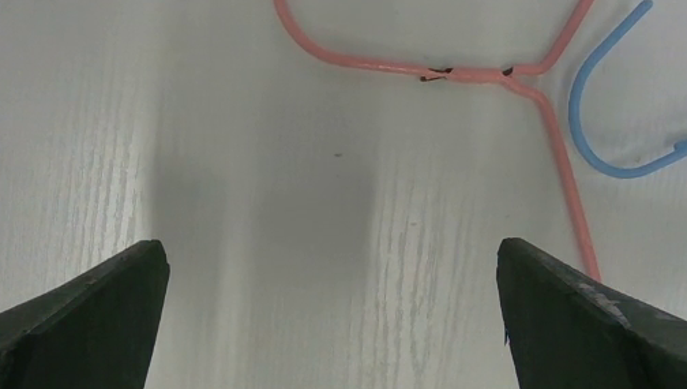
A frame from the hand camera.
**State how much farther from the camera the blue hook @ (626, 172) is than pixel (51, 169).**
~0.035 m

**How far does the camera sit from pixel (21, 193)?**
~0.192 m

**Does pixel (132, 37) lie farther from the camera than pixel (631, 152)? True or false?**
false

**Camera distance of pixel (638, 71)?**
~0.226 m

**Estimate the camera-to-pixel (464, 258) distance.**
~0.221 m

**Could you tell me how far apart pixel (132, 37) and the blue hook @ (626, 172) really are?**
~0.187 m

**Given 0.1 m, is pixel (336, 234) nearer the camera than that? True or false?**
false

